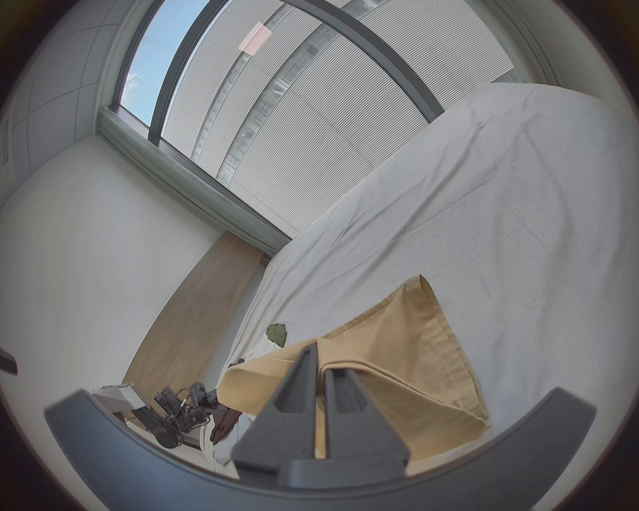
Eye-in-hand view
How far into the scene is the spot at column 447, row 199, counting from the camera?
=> About 33.2 centimetres
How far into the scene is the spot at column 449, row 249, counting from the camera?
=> About 27.1 centimetres
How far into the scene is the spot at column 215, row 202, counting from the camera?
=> About 116.3 centimetres
